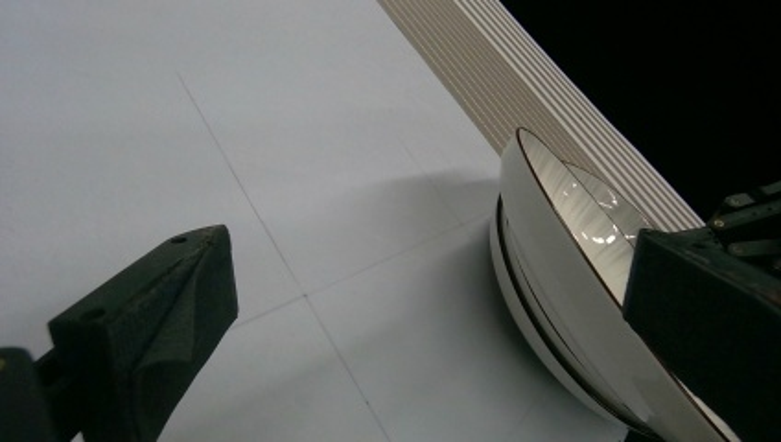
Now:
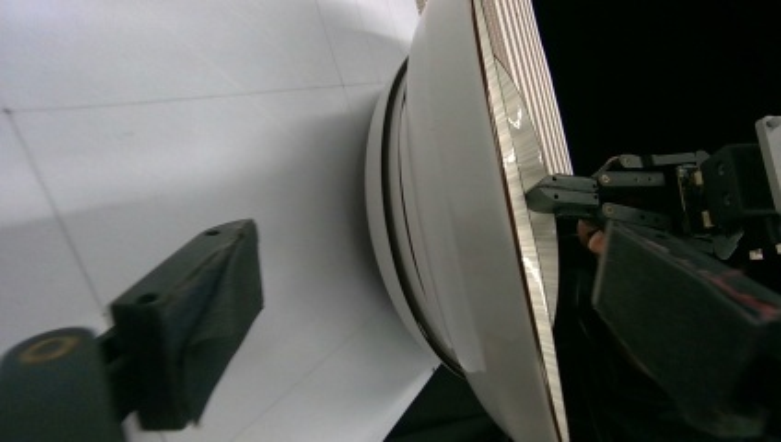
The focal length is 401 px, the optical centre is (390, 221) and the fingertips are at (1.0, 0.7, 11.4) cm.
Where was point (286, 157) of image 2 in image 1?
[440, 284]
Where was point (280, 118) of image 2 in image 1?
[429, 259]
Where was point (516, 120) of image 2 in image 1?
[615, 200]
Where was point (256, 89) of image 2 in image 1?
[410, 246]
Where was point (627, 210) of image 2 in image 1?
[758, 244]
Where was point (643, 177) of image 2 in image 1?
[762, 209]
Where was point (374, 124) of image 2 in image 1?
[494, 242]
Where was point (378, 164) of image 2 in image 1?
[505, 269]
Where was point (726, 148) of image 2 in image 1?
out of view
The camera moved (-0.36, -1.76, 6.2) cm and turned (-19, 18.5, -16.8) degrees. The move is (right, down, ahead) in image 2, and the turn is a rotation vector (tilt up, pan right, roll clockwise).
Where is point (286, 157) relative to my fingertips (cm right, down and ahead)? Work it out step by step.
Same point in image 1: (440, 284)
Lens distortion: small
With the camera's turn undone = (440, 284) rotated by (19, -18.5, 16.8) degrees = (309, 143)
Parallax in x = 309 - 286 = 23 px
Pixels from centre = 309 - 390 = -81 px
Depth = (focal length * move right - pixels from centre * move ahead) / parallax = (401 * (-0.36) - (-81) * 6.2) / 23 = (-144.36 - (-502.2)) / 23 = 357.84 / 23 = 15.6 cm
Right of the camera = (x - centre x) * depth / focal length = (286 - 390) * 15.6 / 401 = -4.0 cm
Down from the camera = (y - centre y) * depth / focal length = (157 - 221) * 15.6 / 401 = -2.5 cm
From the fingertips = (right, down, depth) - fingertips = (-4.0, -2.5, 15.6) - (1.0, 0.7, 11.4) = (-5.0, -3.2, 4.2) cm
If I closed now, would that point be between the fingertips? no
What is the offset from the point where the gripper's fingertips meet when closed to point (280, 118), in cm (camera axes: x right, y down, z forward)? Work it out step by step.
Same point in image 1: (429, 259)
Lens distortion: small
With the camera's turn undone = (429, 259) rotated by (19, -18.5, 16.8) degrees = (305, 115)
Parallax in x = 305 - 280 = 25 px
Pixels from centre = 305 - 390 = -85 px
Depth = (focal length * move right - pixels from centre * move ahead) / parallax = (401 * (-0.36) - (-85) * 6.2) / 25 = (-144.36 - (-527)) / 25 = 382.64 / 25 = 15.3 cm
Right of the camera = (x - centre x) * depth / focal length = (280 - 390) * 15.3 / 401 = -4.2 cm
Down from the camera = (y - centre y) * depth / focal length = (118 - 221) * 15.3 / 401 = -3.9 cm
From the fingertips = (right, down, depth) - fingertips = (-4.2, -3.9, 15.3) - (1.0, 0.7, 11.4) = (-5.2, -4.6, 3.9) cm
If I closed now, would that point be between the fingertips? no
